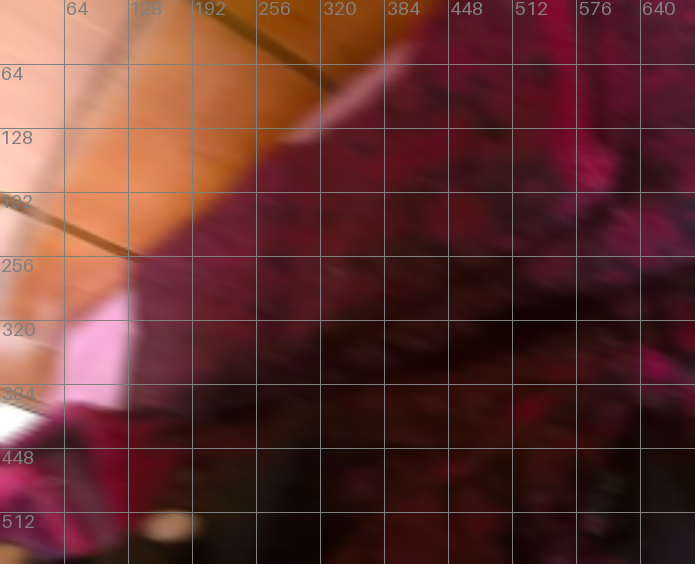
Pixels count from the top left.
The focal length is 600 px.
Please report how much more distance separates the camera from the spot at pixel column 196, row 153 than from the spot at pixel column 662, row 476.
It's 50.7 centimeters deeper.

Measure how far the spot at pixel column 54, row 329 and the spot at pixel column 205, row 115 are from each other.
The distance is about 59.7 centimeters.

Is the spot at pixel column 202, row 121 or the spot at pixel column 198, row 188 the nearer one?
It looks like the spot at pixel column 202, row 121 is nearer.

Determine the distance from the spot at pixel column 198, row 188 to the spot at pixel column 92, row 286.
~29.7 centimeters

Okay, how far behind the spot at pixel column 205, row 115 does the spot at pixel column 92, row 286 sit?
Just about 27.9 centimeters.

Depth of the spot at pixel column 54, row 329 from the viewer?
About 94.4 centimeters.

